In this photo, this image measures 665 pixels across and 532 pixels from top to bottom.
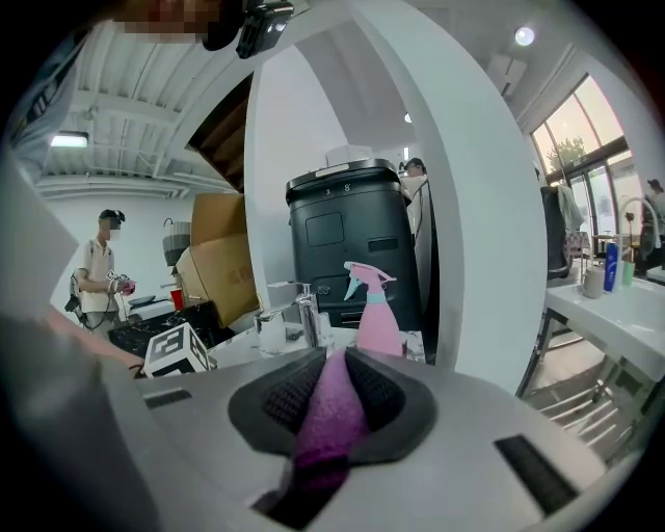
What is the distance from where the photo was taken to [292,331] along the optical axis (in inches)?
15.98

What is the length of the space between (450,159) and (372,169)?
348 millimetres

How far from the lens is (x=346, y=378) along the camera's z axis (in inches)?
3.77

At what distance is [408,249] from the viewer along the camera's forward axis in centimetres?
59.2

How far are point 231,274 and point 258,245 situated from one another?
0.249m

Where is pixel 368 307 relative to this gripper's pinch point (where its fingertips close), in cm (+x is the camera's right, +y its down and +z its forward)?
(6.3, 0.9, 14.6)

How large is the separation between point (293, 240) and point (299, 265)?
0.402ft

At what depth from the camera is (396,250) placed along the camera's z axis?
0.578 metres

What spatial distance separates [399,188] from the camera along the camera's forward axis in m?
0.589

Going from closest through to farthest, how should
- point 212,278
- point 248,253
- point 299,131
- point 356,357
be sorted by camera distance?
point 356,357, point 212,278, point 248,253, point 299,131

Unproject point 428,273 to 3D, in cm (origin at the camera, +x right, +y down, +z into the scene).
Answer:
(52.0, 2.1, 78.7)

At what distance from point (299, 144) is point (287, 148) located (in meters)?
0.231

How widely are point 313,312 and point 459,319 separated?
0.312 metres

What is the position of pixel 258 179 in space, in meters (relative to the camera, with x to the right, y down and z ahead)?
(-0.416, -0.497, 0.737)

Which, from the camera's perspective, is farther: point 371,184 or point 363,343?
point 371,184

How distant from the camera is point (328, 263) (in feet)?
2.075

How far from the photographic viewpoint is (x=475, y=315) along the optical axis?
242mm

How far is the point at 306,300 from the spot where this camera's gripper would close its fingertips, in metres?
0.208

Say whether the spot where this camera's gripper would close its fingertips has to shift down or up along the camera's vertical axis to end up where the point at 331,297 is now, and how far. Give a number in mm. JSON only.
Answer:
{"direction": "down", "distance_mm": 63}

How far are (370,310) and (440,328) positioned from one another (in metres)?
0.405

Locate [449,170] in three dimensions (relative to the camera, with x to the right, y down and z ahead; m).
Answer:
(0.227, -0.195, 0.236)

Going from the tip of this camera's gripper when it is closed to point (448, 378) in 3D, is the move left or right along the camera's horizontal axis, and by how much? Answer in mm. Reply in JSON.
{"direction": "right", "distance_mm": 60}

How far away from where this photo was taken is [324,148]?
5.349 feet

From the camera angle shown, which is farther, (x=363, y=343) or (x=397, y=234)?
(x=397, y=234)

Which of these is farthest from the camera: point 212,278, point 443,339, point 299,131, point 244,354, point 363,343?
point 299,131

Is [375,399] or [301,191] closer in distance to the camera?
[375,399]

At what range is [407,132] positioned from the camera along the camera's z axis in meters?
2.629
